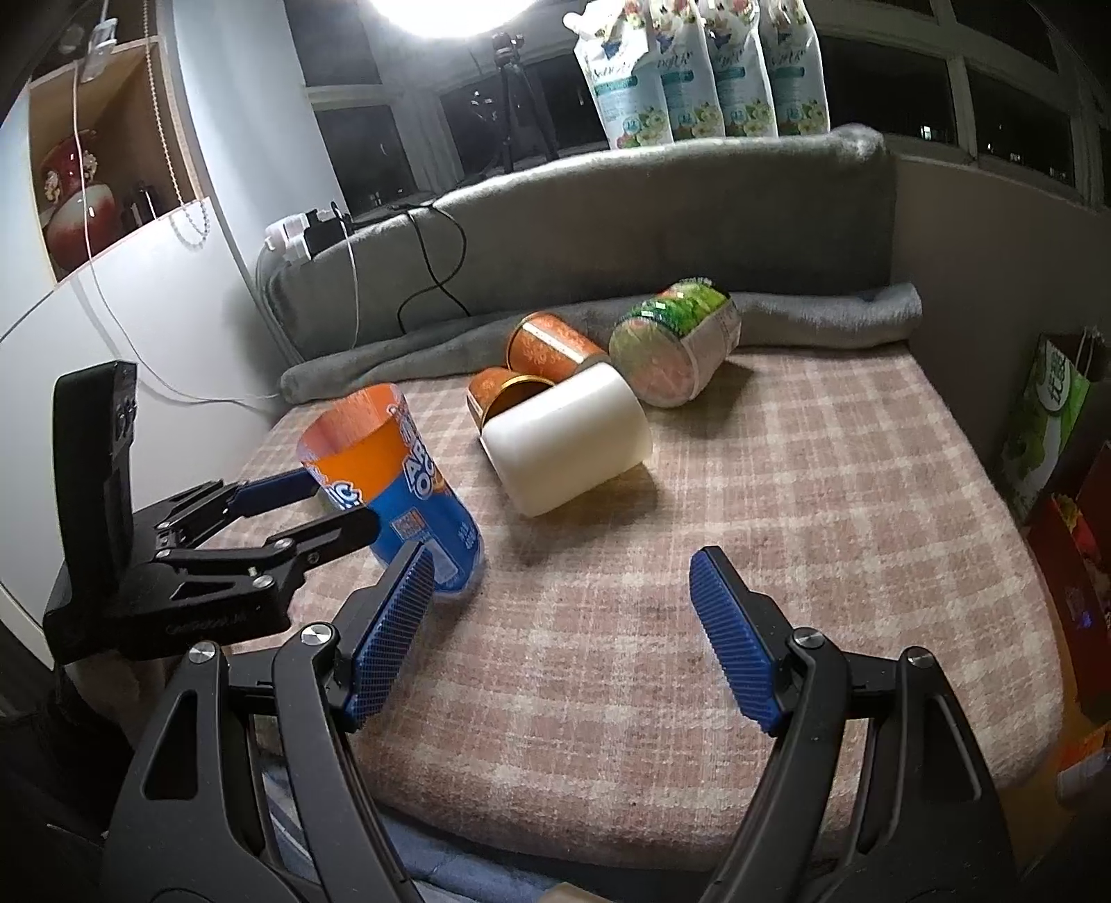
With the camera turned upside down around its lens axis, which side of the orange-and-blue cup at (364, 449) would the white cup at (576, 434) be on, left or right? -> left
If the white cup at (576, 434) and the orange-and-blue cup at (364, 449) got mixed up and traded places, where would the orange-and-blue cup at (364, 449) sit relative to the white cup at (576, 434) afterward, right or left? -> right
